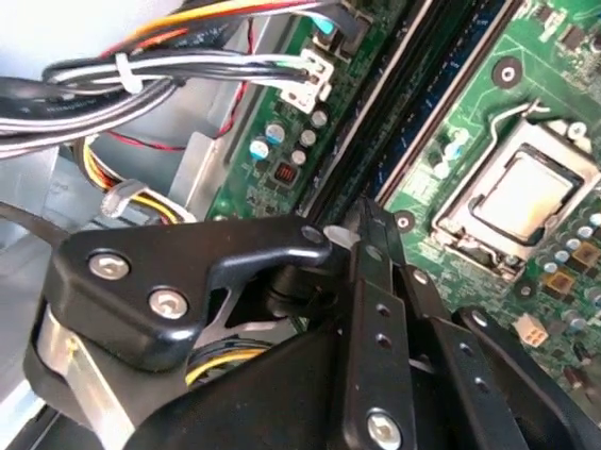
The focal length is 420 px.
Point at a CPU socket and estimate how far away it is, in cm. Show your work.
Position in the image: (530, 180)
Opposite edges: (465, 256), (567, 136)
Apparent span = √((567 − 465)² + (256 − 136)²) = 157 px
Actual span ≈ 6.7 cm
Distance from the camera = focal length × actual span / apparent span = 420 × 6.7 / 157 = 17.9 cm
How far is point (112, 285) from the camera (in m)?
0.071
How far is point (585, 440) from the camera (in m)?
0.088
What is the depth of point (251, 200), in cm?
19.5
